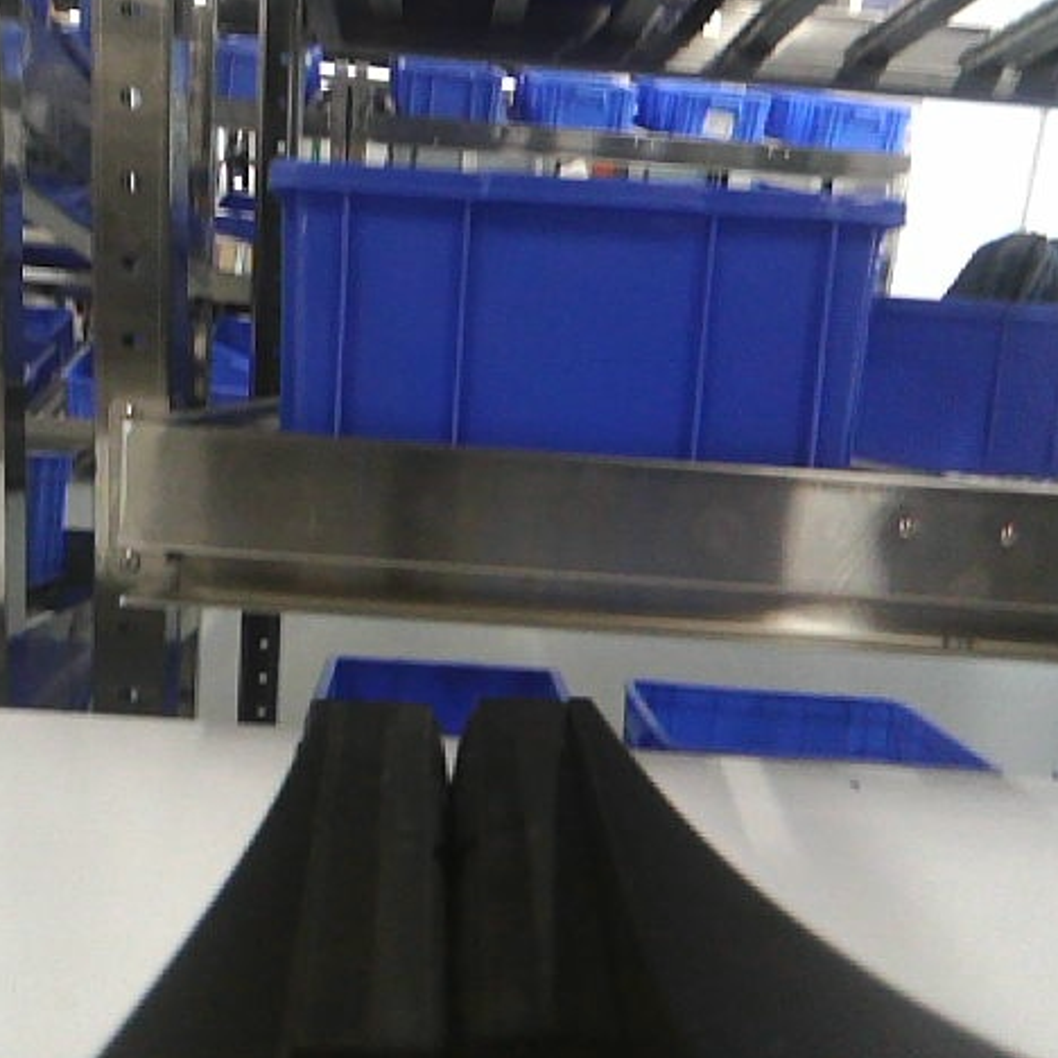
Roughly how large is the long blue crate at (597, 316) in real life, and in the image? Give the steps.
Physical size ≈ 32.9 cm
Endpoints: (282, 297), (865, 333)
Apparent size = √((865 − 282)² + (333 − 297)²) = 584 px
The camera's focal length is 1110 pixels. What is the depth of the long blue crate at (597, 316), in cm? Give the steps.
Depth = focal length × physical size / apparent size = 1110 × 32.9 / 584 = 62.5 cm
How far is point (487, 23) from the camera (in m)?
1.446
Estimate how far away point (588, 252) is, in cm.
62.6
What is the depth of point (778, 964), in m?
0.072
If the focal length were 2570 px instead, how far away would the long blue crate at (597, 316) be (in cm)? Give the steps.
Depth = focal length × physical size / apparent size = 2570 × 32.9 / 584 = 144.8 cm
